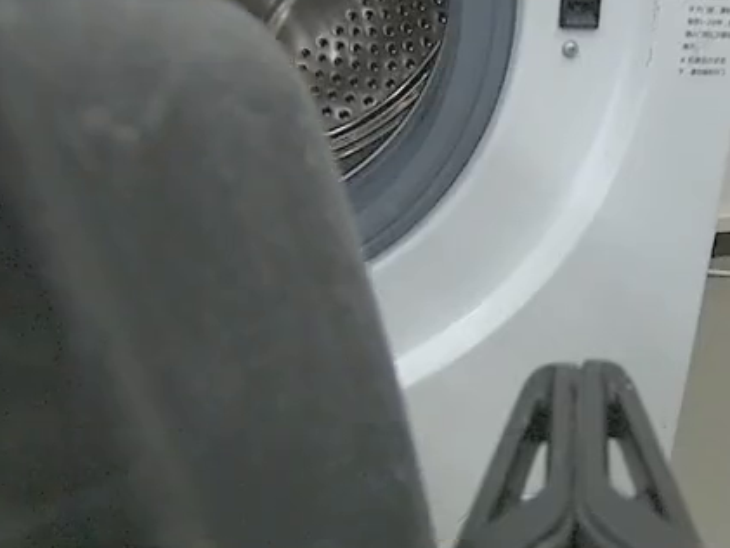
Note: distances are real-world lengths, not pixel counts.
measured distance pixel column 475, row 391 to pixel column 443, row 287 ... 2.9 inches
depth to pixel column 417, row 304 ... 20.8 inches
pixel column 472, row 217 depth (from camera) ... 19.9 inches
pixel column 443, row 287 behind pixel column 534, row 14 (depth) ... 2.9 inches
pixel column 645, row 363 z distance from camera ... 21.5 inches
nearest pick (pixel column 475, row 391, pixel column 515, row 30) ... pixel column 515, row 30
